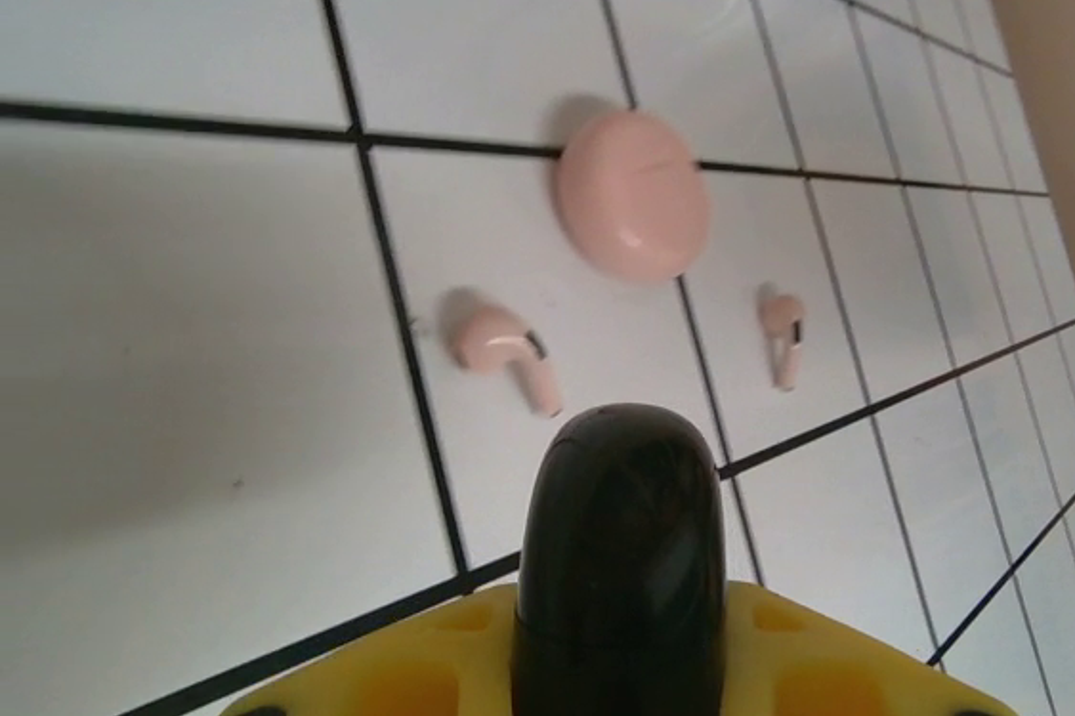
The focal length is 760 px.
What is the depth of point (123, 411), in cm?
12.4
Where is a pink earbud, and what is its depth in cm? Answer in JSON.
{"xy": [493, 340], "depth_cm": 16.9}
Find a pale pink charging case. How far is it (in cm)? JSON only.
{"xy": [634, 207], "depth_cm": 20.0}
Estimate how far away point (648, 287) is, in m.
0.225
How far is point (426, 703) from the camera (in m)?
0.072
